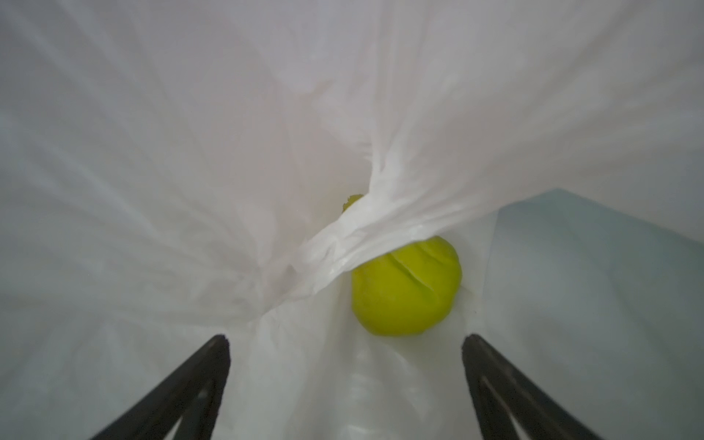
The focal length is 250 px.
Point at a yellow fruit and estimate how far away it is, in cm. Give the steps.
Position in the image: (407, 283)
Opposite edges: (354, 313), (461, 269)
Apparent span = √((461 - 354)² + (313 - 269)²) = 116 px
True span ≈ 6.9 cm
Distance from the camera = focal length × true span / apparent span = 250 × 6.9 / 116 = 14.9 cm
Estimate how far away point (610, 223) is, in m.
0.180
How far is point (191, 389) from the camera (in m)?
0.073
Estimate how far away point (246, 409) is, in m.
0.169
